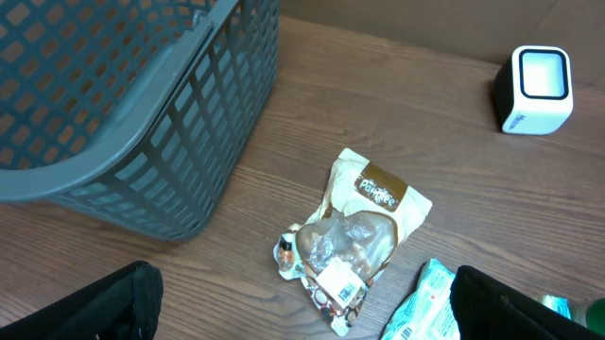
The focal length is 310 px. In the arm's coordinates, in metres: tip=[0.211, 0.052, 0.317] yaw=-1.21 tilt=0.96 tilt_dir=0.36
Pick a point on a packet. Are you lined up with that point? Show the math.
Packet: at (333, 251)
Going straight down, the gripper lands at: (298, 325)
Offset right in the picture ≈ 0.042 m
Offset up in the picture ≈ 0.083 m
Picture right, in the arm's axes = (cos(yaw), sin(yaw)) = (cos(-1.21), sin(-1.21)) = (0.353, -0.936)
Picture up, in the arm's axes = (-sin(yaw), cos(yaw)) = (0.936, 0.353)
Move = offset right × picture right + offset up × picture up = 0.042 × (0.353, -0.936) + 0.083 × (0.936, 0.353) = (0.093, -0.010) m
Target = tip + move = (0.211, 0.052) + (0.093, -0.010) = (0.304, 0.042) m
Length of the move = √(0.093² + (-0.010)²) = 0.094 m
Lined up (within 0.02 m)? 0.094 ≥ 0.02, so no
